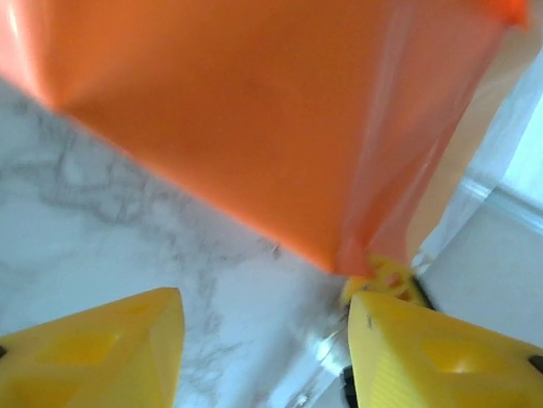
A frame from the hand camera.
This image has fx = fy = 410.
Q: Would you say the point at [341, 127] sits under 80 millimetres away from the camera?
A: no
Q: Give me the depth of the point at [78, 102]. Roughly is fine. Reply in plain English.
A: Close to 110 millimetres.
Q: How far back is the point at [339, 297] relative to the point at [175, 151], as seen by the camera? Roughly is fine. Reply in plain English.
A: The gap is 286 millimetres.
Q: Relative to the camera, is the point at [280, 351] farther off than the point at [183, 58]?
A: yes
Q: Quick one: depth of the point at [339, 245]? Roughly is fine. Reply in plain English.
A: About 232 millimetres from the camera.
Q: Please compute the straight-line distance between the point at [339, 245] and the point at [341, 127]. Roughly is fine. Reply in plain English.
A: Somewhere around 77 millimetres.
